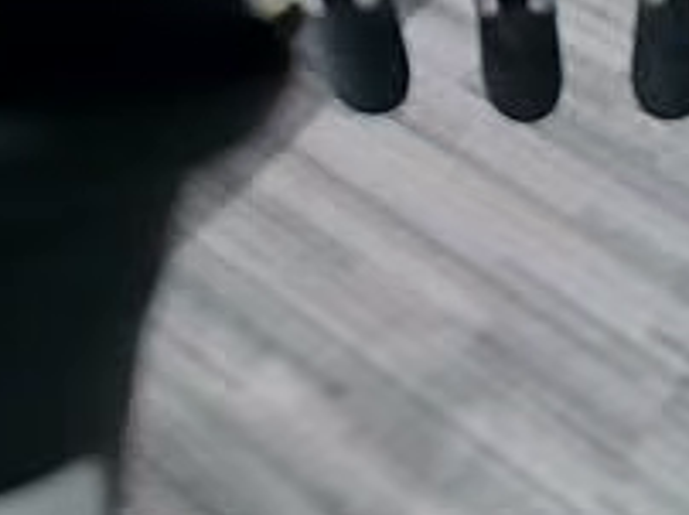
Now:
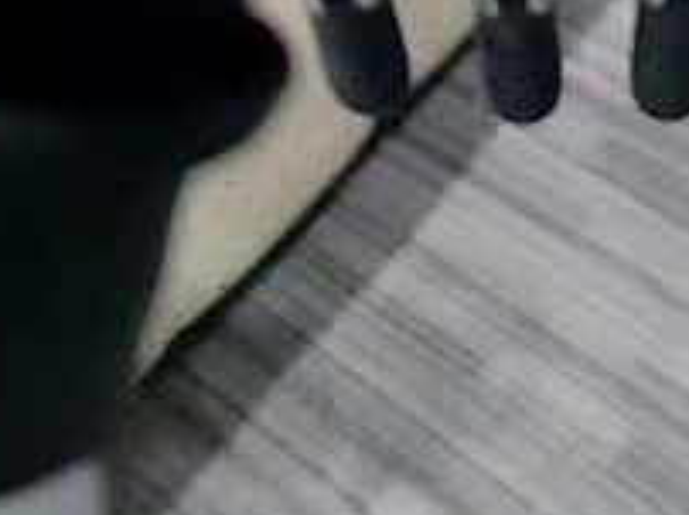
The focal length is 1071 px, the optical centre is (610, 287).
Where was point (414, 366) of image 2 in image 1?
[296, 258]
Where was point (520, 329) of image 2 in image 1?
[397, 226]
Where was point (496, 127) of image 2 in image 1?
hidden
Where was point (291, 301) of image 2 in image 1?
hidden
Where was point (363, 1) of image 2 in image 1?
on the gripper
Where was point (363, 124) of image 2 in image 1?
hidden
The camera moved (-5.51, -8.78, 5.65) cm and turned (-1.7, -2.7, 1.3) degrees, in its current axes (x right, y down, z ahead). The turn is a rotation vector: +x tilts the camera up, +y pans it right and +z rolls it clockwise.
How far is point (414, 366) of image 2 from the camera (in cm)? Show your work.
Match in image 1: (296, 258)
Lens distortion: small
With the camera's turn undone = (296, 258) rotated by (1.7, 2.7, -1.3) degrees = (349, 233)
Disparity in y = 233 − 366 = -133 px
Pixels from centre = 233 − 287 = -54 px
Depth = (focal length × move down − pixels from centre × move ahead) / disparity = (1071 × (-8.78) − (-54) × 5.65) / (-133) = (-9403.38 − (-305.1)) / (-133) = -9098.28 / (-133) = 68.4 cm
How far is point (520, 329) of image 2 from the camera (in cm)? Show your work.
Match in image 1: (397, 226)
Lens distortion: small
With the camera's turn undone = (397, 226) rotated by (1.7, 2.7, -1.3) degrees = (447, 199)
Disparity in y = 199 − 329 = -130 px
Pixels from centre = 199 − 287 = -88 px
Depth = (focal length × move down − pixels from centre × move ahead) / disparity = (1071 × (-8.78) − (-88) × 5.65) / (-130) = (-9403.38 − (-497.2)) / (-130) = -8906.18 / (-130) = 68.5 cm
